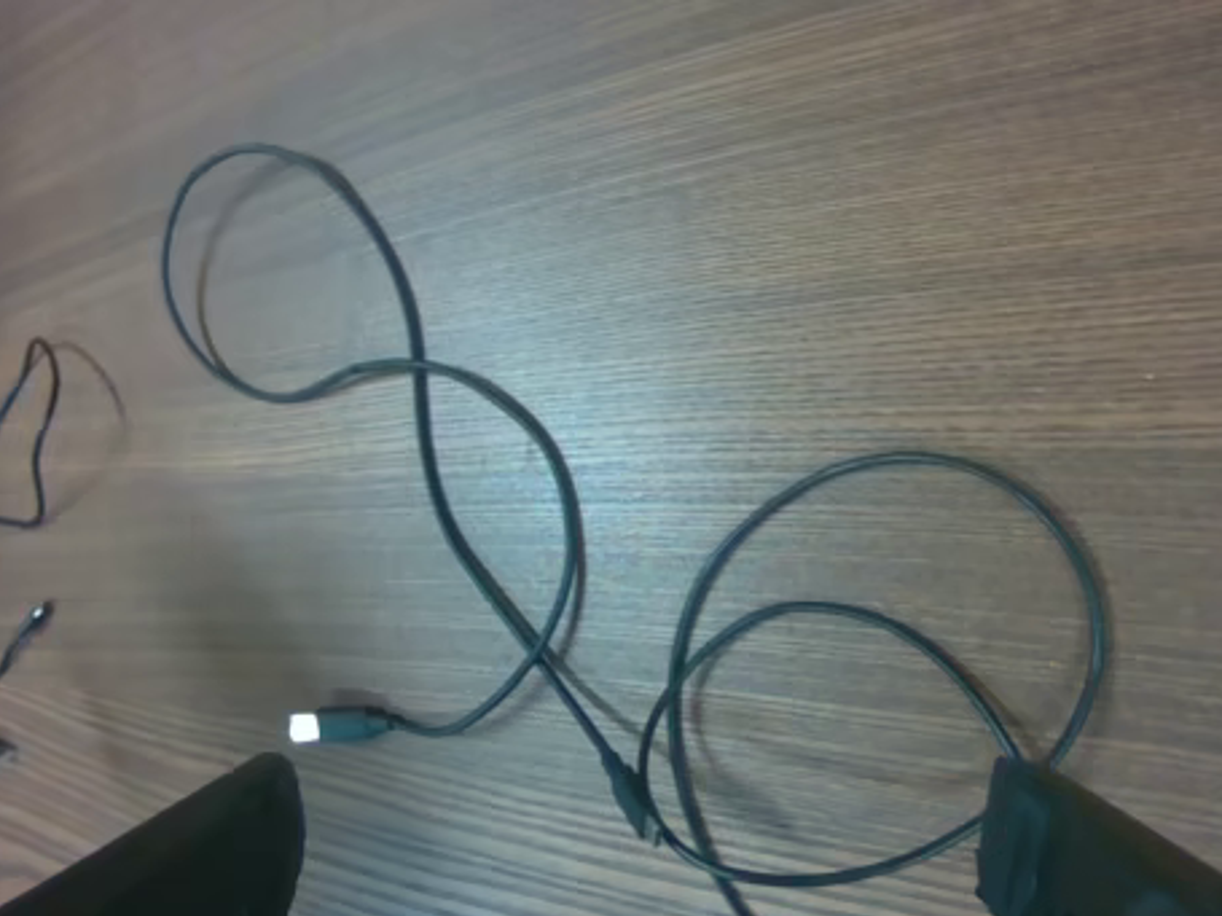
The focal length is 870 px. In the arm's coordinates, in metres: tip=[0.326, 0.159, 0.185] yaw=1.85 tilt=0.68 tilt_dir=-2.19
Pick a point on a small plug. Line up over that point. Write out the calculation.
Small plug: at (345, 723)
Where the gripper would land: (940, 644)
Offset right in the image ~ -0.247 m
Offset up in the image ~ -0.047 m
Image right, in the arm's axes = (cos(yaw), sin(yaw)) = (cos(1.85), sin(1.85)) = (-0.276, 0.961)
Image up, in the arm's axes = (-sin(yaw), cos(yaw)) = (-0.961, -0.276)
Move = offset right * image right + offset up * image up = -0.247 * (-0.276, 0.961) + (-0.047) * (-0.961, -0.276) = (0.113, -0.224) m
Target = tip + move = (0.326, 0.159) + (0.113, -0.224) = (0.439, -0.065) m
Length of the move = sqrt(0.113**2 + (-0.224)**2) = 0.251 m
Already lined up (within 0.02 m)? 0.251 >= 0.02, so no
